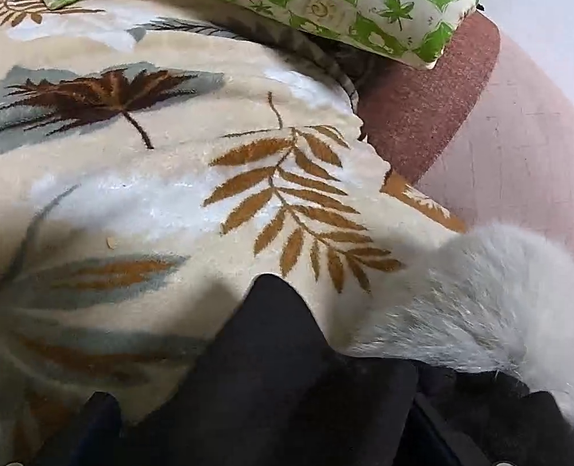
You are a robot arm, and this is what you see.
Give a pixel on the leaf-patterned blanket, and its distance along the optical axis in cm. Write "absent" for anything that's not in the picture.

(60, 200), 12.8 centimeters

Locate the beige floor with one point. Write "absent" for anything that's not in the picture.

absent

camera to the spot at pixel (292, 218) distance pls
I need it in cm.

Approx. 20.2 centimeters.

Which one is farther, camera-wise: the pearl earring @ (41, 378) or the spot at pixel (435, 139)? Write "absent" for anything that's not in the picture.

absent

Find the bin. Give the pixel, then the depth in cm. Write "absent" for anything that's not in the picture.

absent

